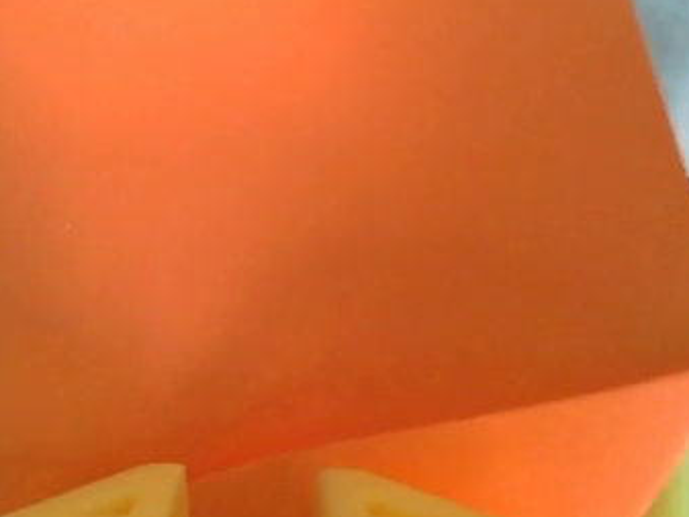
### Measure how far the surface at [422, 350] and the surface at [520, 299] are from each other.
about 0.5 in

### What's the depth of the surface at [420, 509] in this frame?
about 3.2 in

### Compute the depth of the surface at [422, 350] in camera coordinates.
about 3.5 in

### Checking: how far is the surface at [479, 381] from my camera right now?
about 3.4 in

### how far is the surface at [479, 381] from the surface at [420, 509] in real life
about 0.6 in

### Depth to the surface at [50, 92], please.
about 3.3 in

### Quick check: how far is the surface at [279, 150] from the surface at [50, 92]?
about 1.0 in

